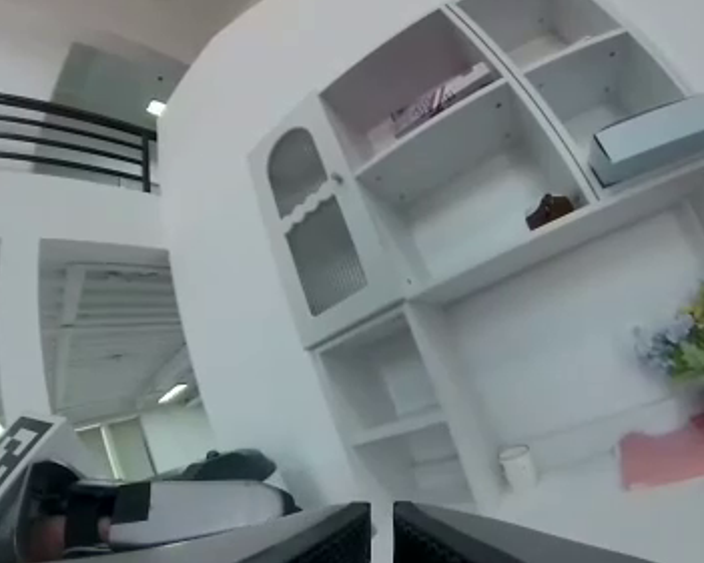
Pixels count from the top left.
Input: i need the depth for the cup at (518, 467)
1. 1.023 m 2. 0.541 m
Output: 2. 0.541 m
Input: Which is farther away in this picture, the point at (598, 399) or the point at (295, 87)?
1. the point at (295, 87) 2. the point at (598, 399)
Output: 1. the point at (295, 87)
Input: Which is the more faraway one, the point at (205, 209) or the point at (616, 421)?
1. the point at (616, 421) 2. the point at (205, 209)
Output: 2. the point at (205, 209)
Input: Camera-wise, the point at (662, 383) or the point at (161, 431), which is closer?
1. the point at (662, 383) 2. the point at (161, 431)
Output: 1. the point at (662, 383)
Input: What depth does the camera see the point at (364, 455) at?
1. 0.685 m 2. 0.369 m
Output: 1. 0.685 m
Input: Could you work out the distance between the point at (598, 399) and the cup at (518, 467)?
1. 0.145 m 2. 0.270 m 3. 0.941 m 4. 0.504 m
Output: 2. 0.270 m
